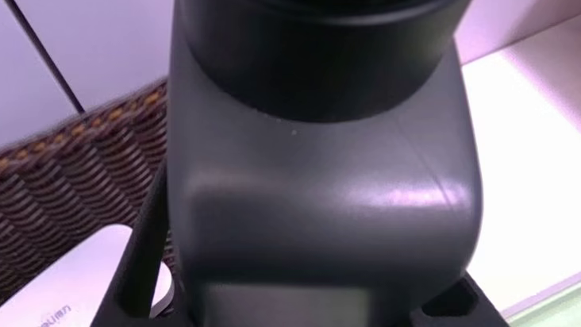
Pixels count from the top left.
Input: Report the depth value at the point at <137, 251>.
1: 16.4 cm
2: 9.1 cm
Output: 2
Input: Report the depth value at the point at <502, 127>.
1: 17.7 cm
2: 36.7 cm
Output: 2
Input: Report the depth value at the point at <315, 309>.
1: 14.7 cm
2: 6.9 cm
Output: 2
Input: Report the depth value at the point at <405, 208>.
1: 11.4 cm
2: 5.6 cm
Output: 2
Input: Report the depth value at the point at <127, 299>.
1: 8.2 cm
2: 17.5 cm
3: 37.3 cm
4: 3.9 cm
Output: 1
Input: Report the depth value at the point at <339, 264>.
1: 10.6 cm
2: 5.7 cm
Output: 2
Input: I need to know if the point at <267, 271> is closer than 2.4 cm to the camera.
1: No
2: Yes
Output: 1
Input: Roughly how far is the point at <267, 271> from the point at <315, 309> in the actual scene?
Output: 1.5 cm.
